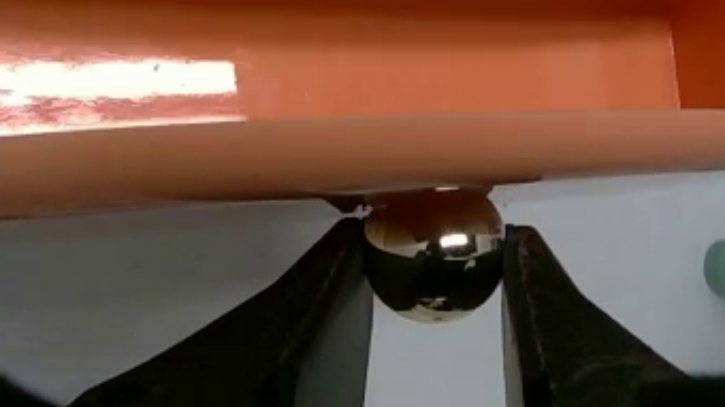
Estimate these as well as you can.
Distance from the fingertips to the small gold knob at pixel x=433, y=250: 0.7 inches.
